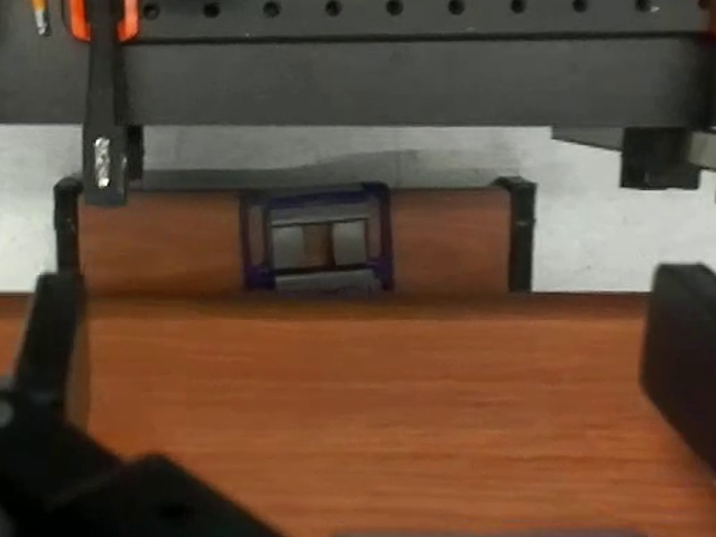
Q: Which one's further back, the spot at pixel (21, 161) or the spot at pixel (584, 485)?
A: The spot at pixel (21, 161)
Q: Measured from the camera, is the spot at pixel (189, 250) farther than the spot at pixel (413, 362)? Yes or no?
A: Yes
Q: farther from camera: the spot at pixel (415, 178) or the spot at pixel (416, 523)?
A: The spot at pixel (415, 178)
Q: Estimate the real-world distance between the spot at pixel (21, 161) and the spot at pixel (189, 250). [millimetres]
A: 215mm
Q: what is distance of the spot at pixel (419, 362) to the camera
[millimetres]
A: 463mm
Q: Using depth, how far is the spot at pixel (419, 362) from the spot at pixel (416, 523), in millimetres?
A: 74mm
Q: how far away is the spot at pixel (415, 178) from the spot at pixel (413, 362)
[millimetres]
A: 770mm
